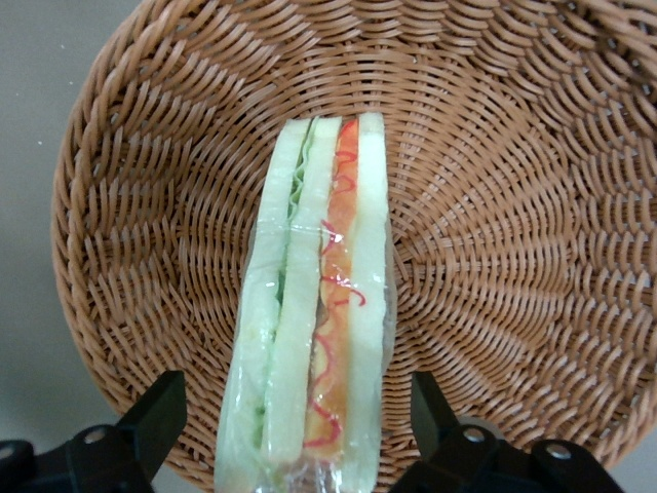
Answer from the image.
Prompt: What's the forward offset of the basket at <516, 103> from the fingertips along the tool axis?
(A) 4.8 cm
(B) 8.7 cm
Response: A

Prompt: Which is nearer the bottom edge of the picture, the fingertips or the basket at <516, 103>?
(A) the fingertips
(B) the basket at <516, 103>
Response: A

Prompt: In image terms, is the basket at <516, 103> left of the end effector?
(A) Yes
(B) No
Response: B

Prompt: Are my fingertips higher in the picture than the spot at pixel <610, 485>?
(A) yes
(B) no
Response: A

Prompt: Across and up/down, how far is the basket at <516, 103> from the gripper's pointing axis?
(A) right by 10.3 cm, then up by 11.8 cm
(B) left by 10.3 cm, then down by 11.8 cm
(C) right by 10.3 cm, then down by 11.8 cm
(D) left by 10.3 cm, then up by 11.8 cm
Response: A

